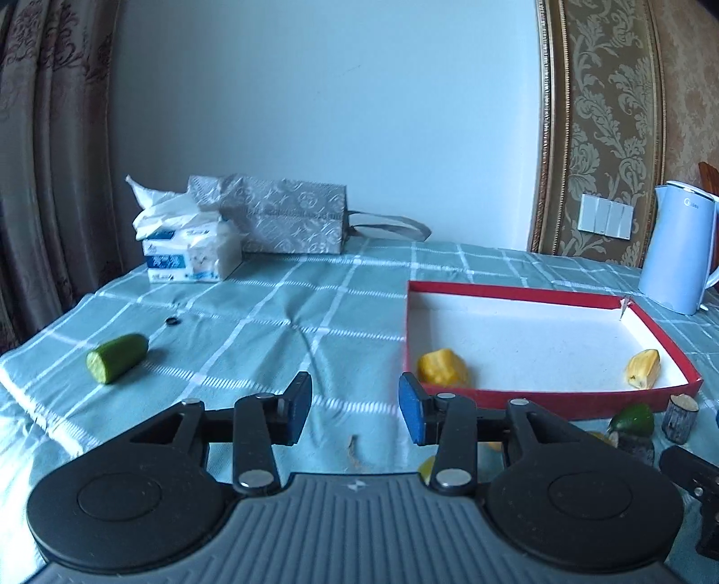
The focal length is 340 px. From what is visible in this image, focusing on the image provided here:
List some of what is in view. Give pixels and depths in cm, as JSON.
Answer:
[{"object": "tissue pack", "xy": [188, 256], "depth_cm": 43.2}, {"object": "red tray", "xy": [516, 289], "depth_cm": 37.5}]

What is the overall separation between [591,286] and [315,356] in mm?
491

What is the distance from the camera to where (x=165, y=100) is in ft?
2.441

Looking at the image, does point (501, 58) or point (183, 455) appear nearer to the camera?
point (183, 455)

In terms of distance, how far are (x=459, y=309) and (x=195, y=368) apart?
0.963ft

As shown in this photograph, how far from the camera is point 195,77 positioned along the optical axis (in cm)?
71.4

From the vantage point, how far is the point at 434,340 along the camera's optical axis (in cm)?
33.1

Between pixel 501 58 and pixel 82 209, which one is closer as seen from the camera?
pixel 501 58

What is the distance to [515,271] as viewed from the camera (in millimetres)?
539

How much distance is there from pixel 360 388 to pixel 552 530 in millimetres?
232

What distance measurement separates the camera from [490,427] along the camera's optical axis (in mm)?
87

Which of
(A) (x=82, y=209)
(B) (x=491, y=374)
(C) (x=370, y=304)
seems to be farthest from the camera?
(A) (x=82, y=209)

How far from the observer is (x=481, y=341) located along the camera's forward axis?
32.6 cm

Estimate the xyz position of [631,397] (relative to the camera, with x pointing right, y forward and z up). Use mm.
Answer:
(226, 198, -81)

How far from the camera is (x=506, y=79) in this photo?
0.611 metres

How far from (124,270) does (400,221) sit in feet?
3.124

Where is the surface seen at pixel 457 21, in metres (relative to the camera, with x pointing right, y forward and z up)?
(0.243, 0.572, 0.667)

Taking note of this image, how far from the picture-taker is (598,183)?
625 mm
